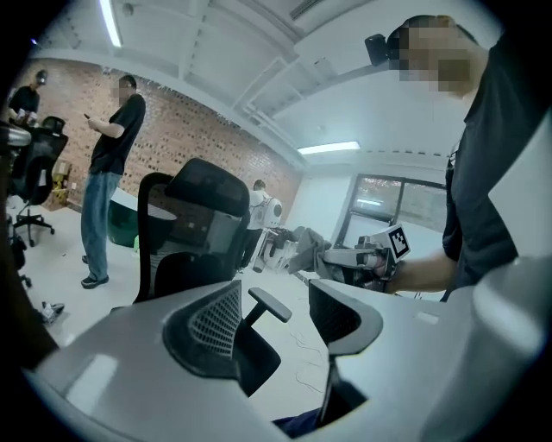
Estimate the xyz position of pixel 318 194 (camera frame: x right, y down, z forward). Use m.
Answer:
(0.998, -0.575, 2.912)

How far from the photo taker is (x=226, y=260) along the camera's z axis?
628mm

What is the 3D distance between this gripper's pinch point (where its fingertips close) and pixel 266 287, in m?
2.11

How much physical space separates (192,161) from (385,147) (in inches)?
110.80

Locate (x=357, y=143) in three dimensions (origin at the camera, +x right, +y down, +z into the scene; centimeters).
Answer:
(115.4, -106.9, 151.2)

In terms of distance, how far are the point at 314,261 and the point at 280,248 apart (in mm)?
2454

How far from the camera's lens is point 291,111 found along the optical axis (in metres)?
1.75

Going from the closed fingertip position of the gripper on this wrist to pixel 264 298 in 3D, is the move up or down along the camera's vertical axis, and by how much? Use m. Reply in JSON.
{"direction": "down", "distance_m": 0.328}

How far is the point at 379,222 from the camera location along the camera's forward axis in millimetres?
2123

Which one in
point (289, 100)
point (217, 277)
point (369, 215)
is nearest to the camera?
point (217, 277)

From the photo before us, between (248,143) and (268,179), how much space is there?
874 mm

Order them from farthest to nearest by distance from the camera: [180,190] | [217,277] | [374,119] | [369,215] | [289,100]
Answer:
1. [369,215]
2. [289,100]
3. [374,119]
4. [217,277]
5. [180,190]

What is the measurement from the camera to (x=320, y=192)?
2.89m

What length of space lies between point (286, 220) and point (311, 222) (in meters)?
0.75

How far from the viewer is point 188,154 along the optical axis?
180.6 cm

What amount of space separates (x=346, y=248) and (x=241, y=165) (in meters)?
2.73

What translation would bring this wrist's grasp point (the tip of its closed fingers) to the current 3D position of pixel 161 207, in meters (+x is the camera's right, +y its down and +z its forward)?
(-0.422, -0.096, 0.276)

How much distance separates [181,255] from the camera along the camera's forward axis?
457 millimetres

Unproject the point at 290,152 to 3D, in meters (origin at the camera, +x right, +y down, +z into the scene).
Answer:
(0.349, -1.607, 2.910)

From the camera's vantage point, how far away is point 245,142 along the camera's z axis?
7.601 feet

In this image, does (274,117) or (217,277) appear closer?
(217,277)

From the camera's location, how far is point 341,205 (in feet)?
8.05

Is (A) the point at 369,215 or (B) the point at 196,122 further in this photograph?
(A) the point at 369,215

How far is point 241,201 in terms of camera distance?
57.9 centimetres

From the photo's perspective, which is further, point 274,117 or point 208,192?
point 274,117

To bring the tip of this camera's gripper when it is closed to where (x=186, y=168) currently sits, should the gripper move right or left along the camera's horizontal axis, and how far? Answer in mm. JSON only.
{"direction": "left", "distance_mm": 319}

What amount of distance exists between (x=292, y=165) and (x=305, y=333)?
3.33 m
